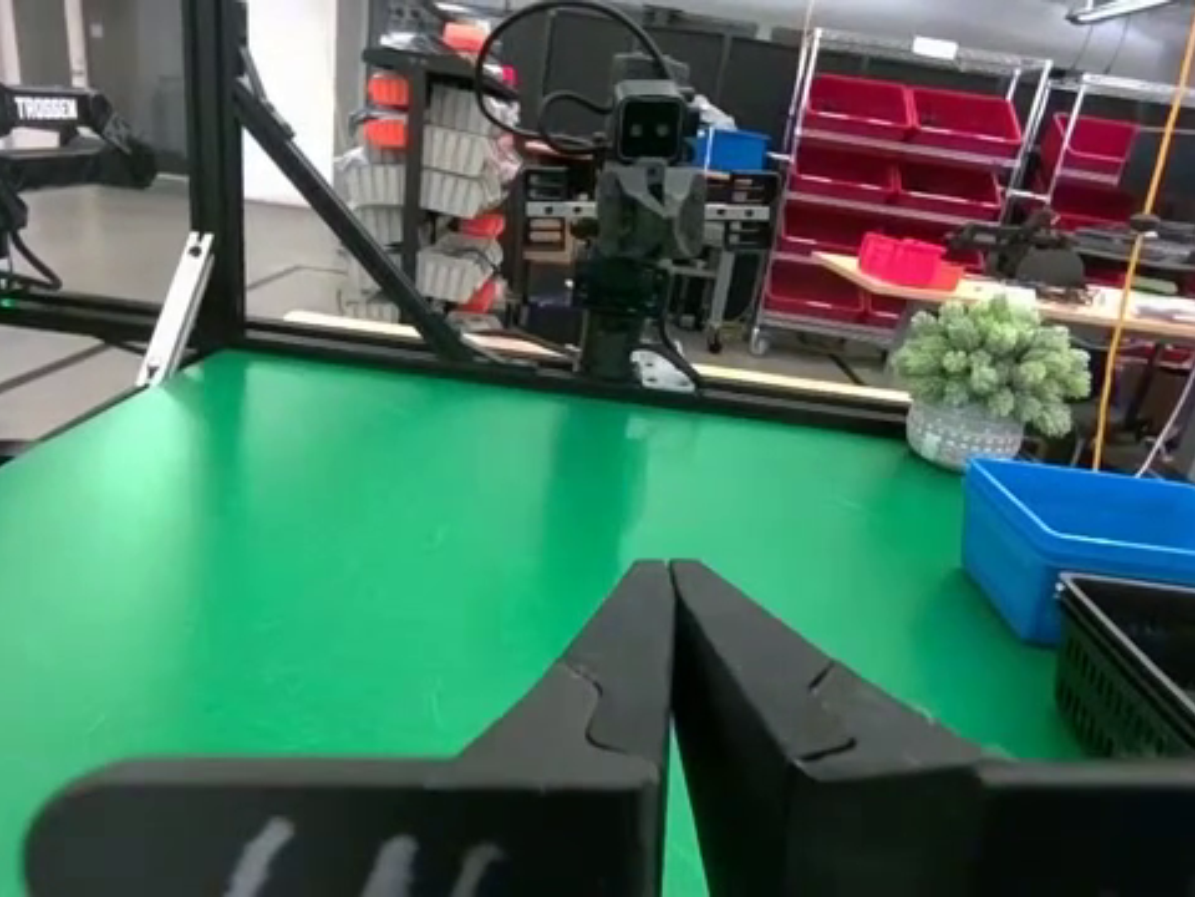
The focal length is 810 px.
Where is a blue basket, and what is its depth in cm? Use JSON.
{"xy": [728, 150], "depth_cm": 378.1}
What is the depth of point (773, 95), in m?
3.940
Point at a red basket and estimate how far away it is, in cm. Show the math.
Position in the image: (862, 108)
Opposite edges: (806, 99), (912, 115)
Size in pixels = √((912 − 806)² + (115 − 99)²) = 107 px
Actual size ≈ 51.7 cm
Depth = focal length × actual size ÷ size in pixels = 810 × 51.7 ÷ 107 = 391.4 cm
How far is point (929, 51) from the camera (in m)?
3.958
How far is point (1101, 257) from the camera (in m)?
3.393
